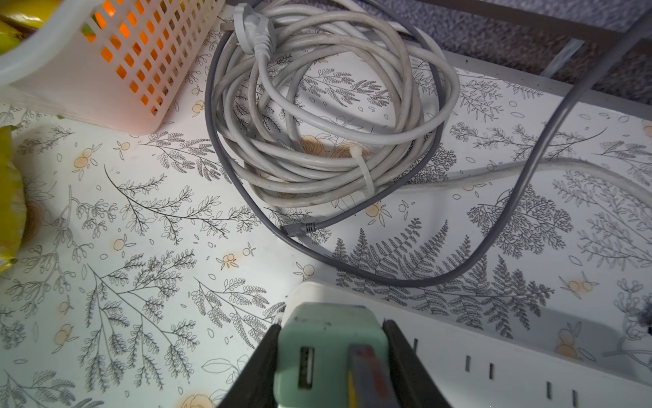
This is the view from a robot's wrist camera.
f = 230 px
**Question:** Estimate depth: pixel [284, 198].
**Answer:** 0.192 metres.

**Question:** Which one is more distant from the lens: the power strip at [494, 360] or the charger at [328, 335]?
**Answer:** The power strip.

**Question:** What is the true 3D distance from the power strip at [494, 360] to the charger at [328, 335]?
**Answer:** 0.113 metres.

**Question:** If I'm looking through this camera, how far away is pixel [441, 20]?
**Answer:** 0.239 metres.

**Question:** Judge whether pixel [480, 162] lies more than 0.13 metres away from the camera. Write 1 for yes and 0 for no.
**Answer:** 1

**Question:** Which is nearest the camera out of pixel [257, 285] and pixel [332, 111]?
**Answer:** Pixel [257, 285].

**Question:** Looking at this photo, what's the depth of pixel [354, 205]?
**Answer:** 0.189 metres.

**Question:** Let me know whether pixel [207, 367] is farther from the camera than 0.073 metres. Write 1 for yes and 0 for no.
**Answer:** 1

